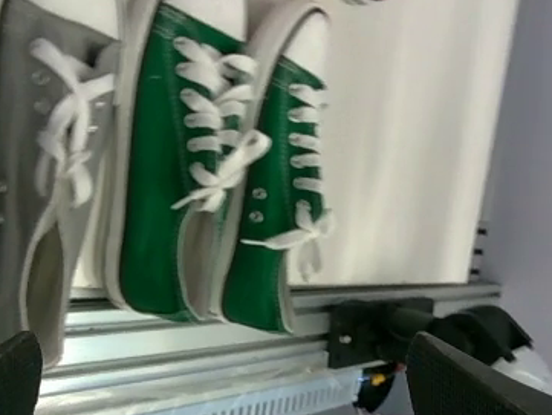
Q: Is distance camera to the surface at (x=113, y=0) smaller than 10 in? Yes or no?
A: no
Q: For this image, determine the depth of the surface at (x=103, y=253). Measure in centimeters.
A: 42.1 cm from the camera.
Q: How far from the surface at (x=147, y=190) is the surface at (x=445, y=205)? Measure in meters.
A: They're about 0.473 m apart.
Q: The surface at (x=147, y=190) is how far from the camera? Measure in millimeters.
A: About 403 mm.
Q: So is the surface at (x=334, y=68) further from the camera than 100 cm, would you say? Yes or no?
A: no
